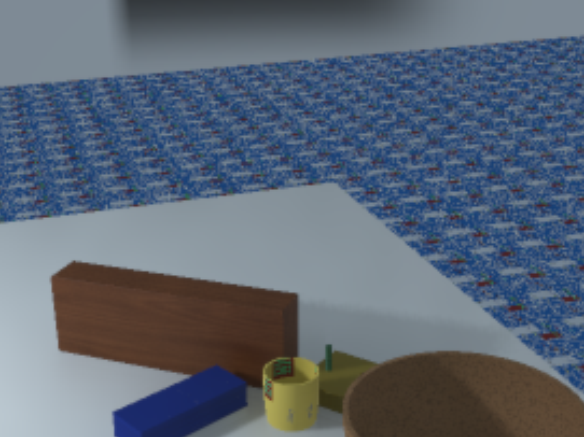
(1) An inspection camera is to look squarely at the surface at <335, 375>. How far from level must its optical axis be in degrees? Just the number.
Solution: 87
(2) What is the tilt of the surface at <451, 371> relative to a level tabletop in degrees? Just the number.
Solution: 79
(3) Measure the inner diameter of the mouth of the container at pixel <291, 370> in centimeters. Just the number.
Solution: 4
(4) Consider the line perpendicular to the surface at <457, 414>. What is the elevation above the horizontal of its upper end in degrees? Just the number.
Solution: 44
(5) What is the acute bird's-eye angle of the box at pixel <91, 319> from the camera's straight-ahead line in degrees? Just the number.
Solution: 70
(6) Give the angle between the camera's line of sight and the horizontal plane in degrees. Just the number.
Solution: 21
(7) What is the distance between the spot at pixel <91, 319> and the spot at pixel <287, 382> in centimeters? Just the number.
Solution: 19
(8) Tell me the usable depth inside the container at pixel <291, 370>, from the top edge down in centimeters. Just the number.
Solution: 4
